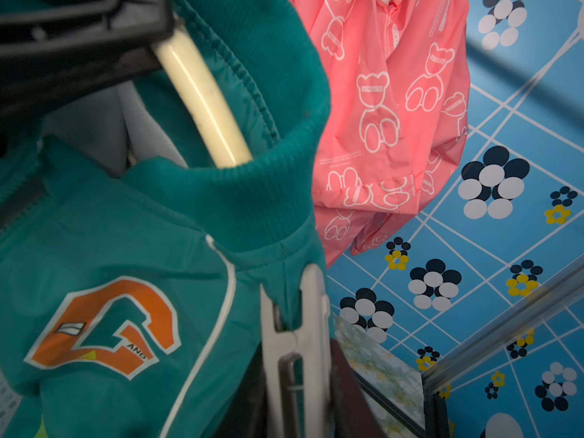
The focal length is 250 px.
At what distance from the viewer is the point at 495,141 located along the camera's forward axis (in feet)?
1.528

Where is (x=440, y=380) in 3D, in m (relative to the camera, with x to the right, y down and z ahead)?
(0.394, 0.402, 0.661)

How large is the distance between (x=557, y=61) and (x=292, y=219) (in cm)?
60.1

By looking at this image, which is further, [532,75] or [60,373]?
[532,75]

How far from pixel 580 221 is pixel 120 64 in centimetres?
72.0

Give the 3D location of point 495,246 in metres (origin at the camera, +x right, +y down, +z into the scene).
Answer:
(0.435, 0.054, 0.527)

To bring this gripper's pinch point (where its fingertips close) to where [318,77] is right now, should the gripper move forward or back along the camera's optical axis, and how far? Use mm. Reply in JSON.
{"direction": "back", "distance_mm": 23}

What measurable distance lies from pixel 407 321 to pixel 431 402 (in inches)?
7.28

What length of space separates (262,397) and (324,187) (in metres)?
0.228

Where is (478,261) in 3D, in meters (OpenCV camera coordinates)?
(0.415, 0.087, 0.549)

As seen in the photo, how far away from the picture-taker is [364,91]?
22.6cm

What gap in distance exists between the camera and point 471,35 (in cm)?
42.3

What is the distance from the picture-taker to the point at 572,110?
1.370ft

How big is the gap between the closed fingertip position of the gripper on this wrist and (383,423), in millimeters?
605

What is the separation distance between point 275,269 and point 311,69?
0.192 feet

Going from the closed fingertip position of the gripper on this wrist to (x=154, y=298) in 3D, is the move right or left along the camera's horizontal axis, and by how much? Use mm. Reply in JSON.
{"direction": "left", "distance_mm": 92}

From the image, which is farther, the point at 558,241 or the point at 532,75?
the point at 558,241

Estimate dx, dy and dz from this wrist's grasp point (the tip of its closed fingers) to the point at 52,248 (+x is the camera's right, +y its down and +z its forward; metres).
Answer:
(-0.129, -0.035, 0.031)

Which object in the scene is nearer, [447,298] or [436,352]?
[447,298]

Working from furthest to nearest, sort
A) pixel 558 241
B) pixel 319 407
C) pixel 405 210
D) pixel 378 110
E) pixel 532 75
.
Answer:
pixel 558 241 > pixel 532 75 > pixel 405 210 > pixel 378 110 > pixel 319 407

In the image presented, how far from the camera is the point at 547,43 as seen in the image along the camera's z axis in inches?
15.70

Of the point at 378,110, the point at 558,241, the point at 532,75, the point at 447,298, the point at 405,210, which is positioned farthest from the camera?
the point at 447,298

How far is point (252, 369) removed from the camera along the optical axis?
7.4 cm

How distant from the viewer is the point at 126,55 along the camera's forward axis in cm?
7.0

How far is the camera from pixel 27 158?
3.81 inches

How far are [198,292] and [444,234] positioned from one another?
1.852 feet

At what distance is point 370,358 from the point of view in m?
0.652
